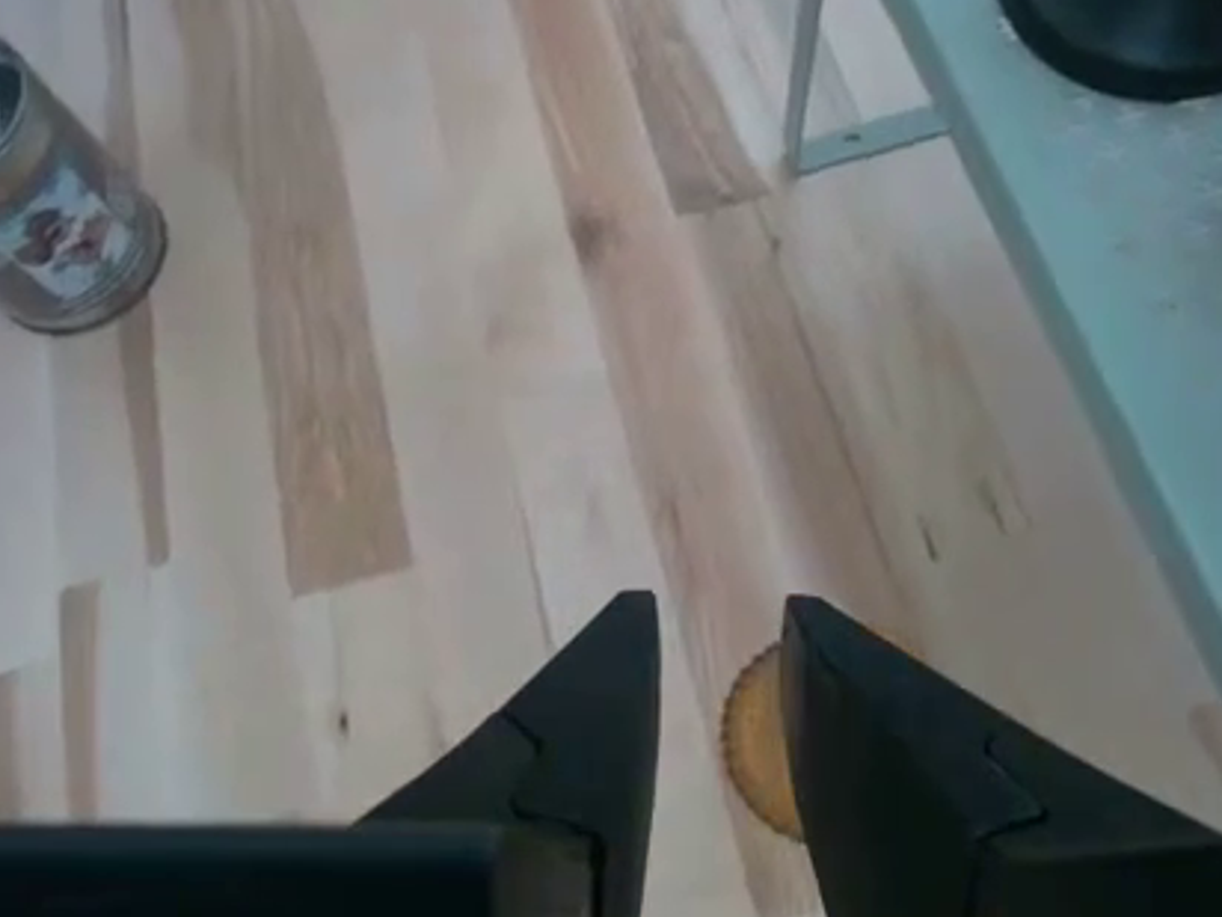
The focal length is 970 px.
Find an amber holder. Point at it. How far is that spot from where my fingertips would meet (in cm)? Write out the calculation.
Where the fingertips would meet: at (724, 631), depth ≈ 10.9 cm
Amber holder: at (754, 737), depth ≈ 32.2 cm
Forward = object depth − fingertip depth = 32.2 − 10.9 = 21.3 cm
Right of the fingertips ≈ 3.1 cm
Down from the fingertips ≈ 7.2 cm
Straight-line distance = √(forward² + right² + down²) = √(21.3² + 3.1² + 7.2²) = 22.7 cm
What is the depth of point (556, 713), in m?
0.075
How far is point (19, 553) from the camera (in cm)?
36.6
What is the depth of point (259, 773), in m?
0.330
